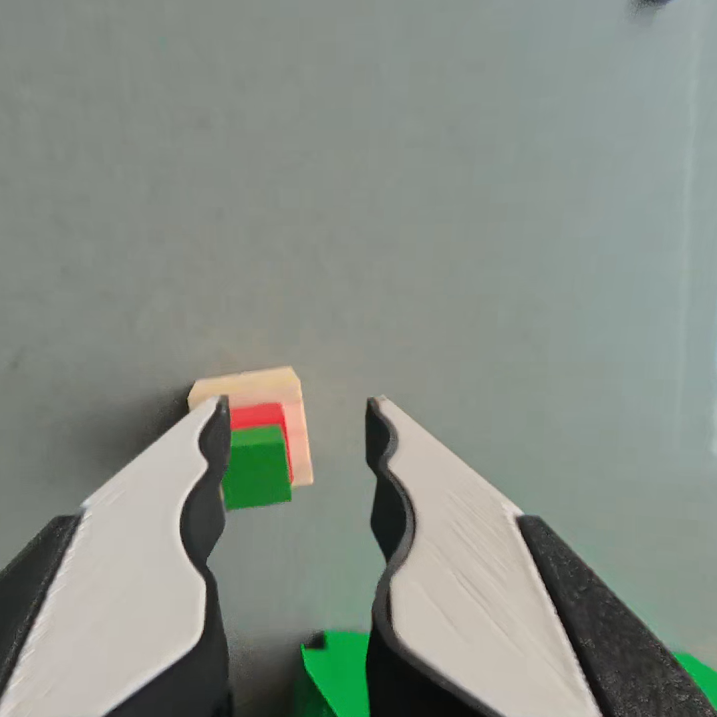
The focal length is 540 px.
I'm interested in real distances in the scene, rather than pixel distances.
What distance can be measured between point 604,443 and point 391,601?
0.991 ft

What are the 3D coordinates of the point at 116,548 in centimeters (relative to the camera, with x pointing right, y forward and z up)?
(-3.9, 7.8, -3.1)

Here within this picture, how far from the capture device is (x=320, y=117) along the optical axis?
285mm

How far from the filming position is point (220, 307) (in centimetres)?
28.2

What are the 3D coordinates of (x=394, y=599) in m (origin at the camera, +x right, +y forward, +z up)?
(0.005, 0.073, -0.035)

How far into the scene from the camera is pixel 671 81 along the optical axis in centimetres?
32.2

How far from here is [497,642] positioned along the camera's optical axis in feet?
0.223

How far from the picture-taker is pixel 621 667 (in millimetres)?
66

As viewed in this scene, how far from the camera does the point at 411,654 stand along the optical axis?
65 mm

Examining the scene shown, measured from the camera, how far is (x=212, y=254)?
0.279m

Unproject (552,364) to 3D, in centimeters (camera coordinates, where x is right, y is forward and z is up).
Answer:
(10.8, 32.6, -0.9)

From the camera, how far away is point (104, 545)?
7.9 cm

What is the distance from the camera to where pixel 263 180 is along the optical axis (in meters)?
0.281
